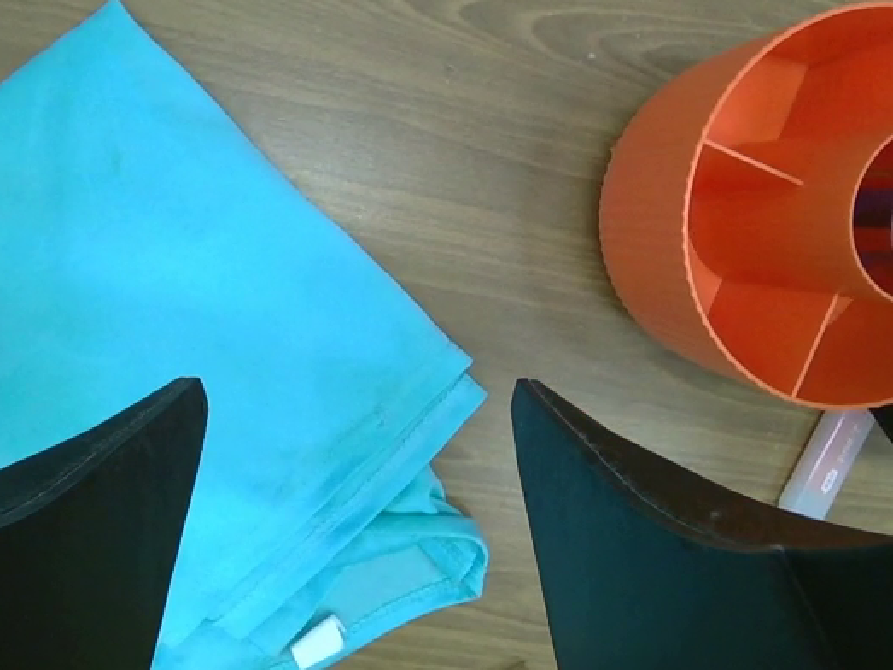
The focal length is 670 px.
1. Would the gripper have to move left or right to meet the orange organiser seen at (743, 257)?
Right
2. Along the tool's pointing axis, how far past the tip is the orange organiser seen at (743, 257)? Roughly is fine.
12 cm
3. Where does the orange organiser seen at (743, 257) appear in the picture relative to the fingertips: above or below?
Above
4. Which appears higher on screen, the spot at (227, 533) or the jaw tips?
The jaw tips
